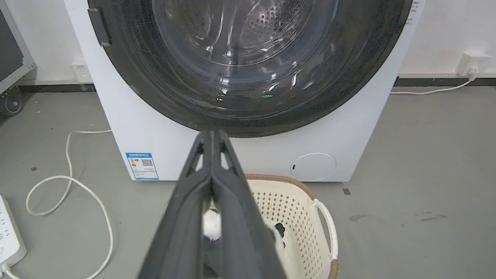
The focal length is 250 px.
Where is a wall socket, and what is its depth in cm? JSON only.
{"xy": [473, 63], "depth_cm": 94.0}
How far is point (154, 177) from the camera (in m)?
0.693
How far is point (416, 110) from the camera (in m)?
0.934
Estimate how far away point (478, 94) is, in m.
0.985
